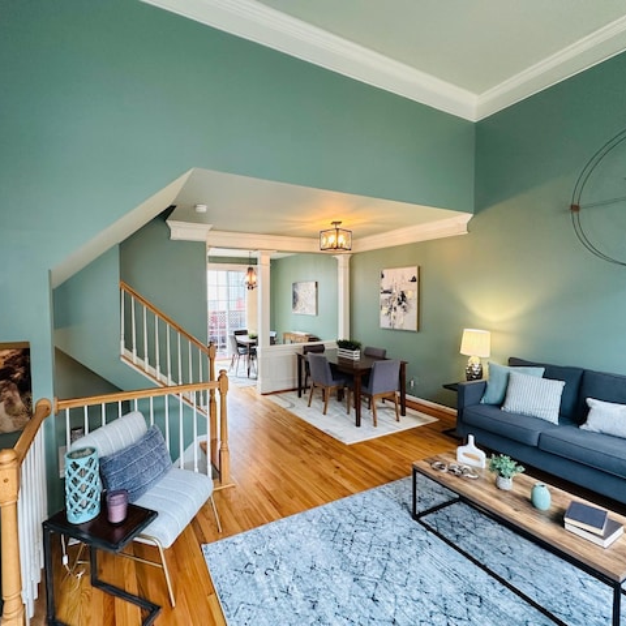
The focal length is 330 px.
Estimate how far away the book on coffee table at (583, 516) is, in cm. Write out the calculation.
Edge pixels: (565, 509), (606, 524)
Physical size ≈ 22.3 cm
Size in the image = √((606 - 565)² + (524 - 509)²) = 44 px
Depth = focal length · physical size / size in the image = 330 · 22.3 / 44 = 167.2 cm
